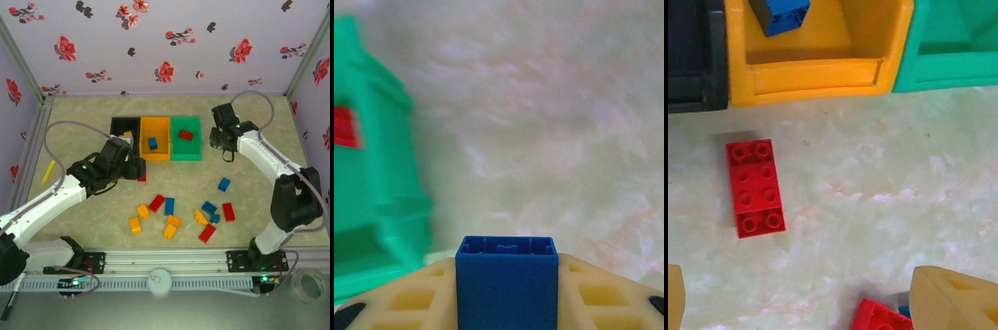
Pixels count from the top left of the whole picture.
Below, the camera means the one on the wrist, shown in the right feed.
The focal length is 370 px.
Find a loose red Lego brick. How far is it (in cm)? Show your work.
Pixel: (755, 187)
Opposite edges: (746, 141), (762, 234)
Apparent size = sqrt((762 - 746)^2 + (234 - 141)^2) = 94 px
Physical size ≈ 6.3 cm
Depth = focal length * physical size / apparent size = 370 * 6.3 / 94 = 24.8 cm
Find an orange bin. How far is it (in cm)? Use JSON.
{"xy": [803, 77], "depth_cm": 24.9}
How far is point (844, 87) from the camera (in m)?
0.261
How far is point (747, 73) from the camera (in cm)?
23.3
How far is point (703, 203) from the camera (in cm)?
25.4
